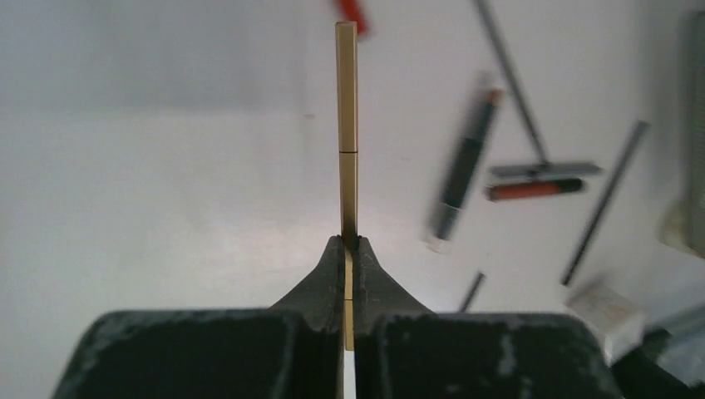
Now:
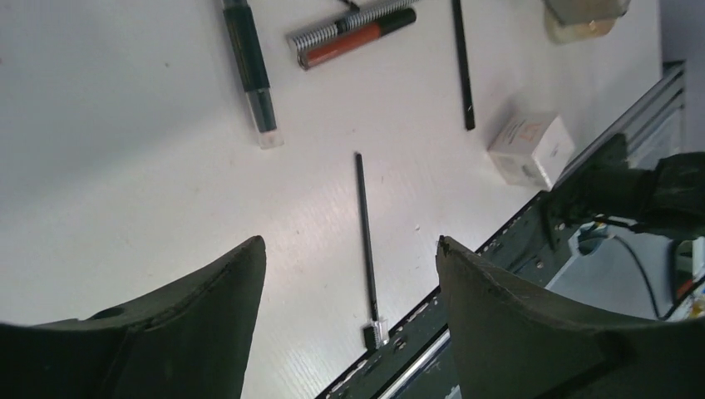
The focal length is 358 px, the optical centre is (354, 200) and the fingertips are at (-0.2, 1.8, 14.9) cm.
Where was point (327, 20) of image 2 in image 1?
[524, 167]
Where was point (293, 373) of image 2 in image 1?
out of view
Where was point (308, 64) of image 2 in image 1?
[494, 196]
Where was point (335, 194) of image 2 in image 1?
[448, 298]
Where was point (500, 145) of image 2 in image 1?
[579, 307]
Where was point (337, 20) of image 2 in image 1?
[531, 170]
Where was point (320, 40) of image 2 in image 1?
[512, 181]
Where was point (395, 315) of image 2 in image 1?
out of view
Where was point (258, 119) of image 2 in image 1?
[438, 225]
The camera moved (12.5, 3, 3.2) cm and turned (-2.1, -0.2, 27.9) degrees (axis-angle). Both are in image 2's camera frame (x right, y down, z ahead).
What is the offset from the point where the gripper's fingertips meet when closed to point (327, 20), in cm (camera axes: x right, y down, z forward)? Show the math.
Same point in image 1: (524, 167)
Lens distortion: small
With the camera's turn undone = (524, 167) rotated by (2.1, 0.2, -27.9) degrees = (488, 77)
Parallax in x = 488 − 327 = 161 px
Pixels from centre = 488 − 354 = 134 px
Depth = (focal length × move right − pixels from centre × move ahead) ÷ parallax = (358 × 12.5 − 134 × 3.2) ÷ 161 = (4475 − 428.8) ÷ 161 = 4046.2 ÷ 161 = 25.1 cm
Right of the camera = (x − centre x) × depth ÷ focal length = (327 − 354) × 25.1 ÷ 358 = -1.9 cm
Down from the camera = (y − centre y) × depth ÷ focal length = (20 − 200) × 25.1 ÷ 358 = -12.6 cm
Offset = (right, down, depth) − fingertips = (-1.9, -12.6, 25.1) − (-0.2, 1.8, 14.9) = (-1.7, -14.4, 10.2) cm
Would the fingertips close on that exact spot? no
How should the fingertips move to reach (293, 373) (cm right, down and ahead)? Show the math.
Same point in image 1: out of view, so can't triangulate
Depth ≈ 28.4 cm
Right of the camera = (x − centre x) × depth ÷ focal length = (293 − 354) × 28.4 ÷ 358 = -4.8 cm
Down from the camera = (y − centre y) × depth ÷ focal length = (373 − 200) × 28.4 ÷ 358 = 13.7 cm
Offset = (right, down, depth) − fingertips = (-4.8, 13.7, 28.4) − (-0.2, 1.8, 14.9) = (-4.6, 11.9, 13.5) cm
Would the fingertips close on that exact spot? no
